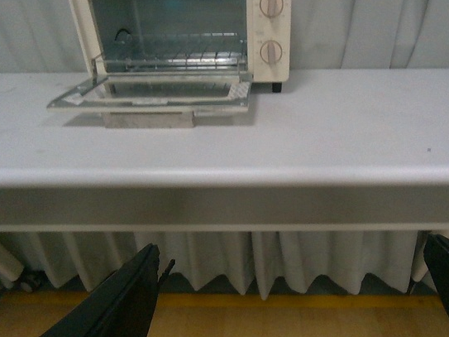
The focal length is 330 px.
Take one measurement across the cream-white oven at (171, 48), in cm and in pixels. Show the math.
True size ≈ 36.3 cm
Endpoints: (82, 48), (288, 48)
Apparent size = 288 - 82 = 206 px
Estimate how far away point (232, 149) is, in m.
0.417
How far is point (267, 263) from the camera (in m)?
0.925
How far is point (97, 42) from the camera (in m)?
0.550
